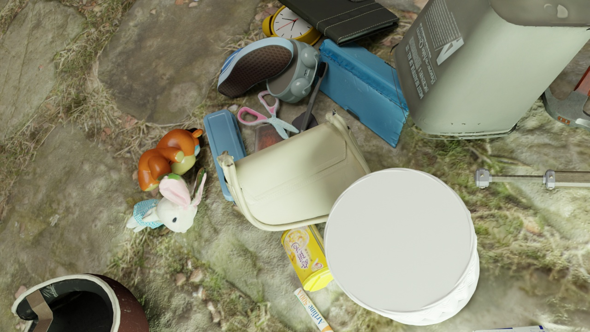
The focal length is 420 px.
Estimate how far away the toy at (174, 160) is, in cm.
87.4
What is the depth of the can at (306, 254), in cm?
71.2
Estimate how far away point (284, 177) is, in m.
0.629
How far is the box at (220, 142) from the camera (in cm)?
87.0
